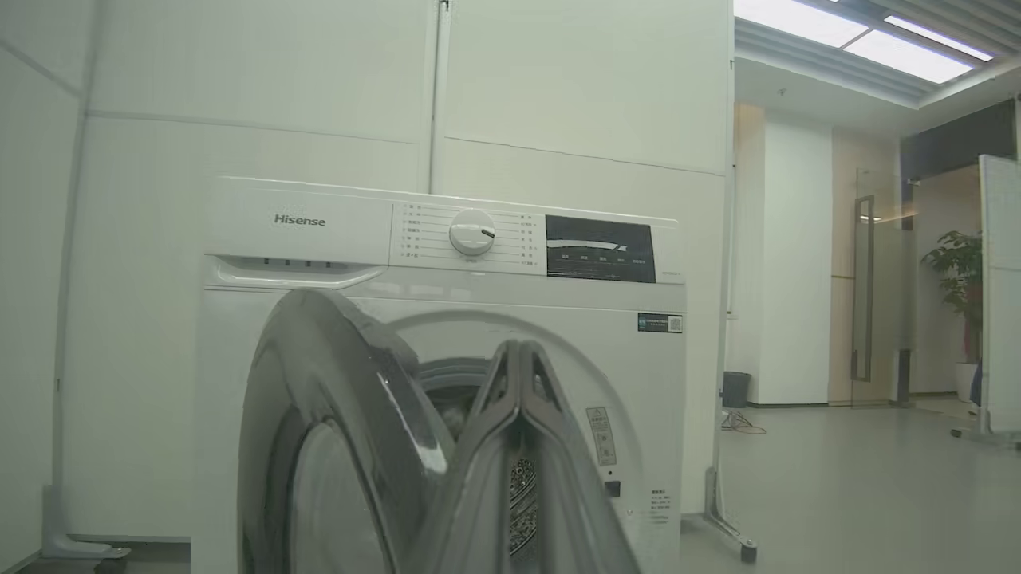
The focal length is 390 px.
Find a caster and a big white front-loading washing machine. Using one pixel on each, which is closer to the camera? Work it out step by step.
Caster: at (750, 551), depth ≈ 109.5 cm
Big white front-loading washing machine: at (463, 273), depth ≈ 46.8 cm
Compare the depths: 46.8 < 109.5
Answer: big white front-loading washing machine
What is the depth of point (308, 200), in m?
0.452
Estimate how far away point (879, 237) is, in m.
3.095
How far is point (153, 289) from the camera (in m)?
0.933
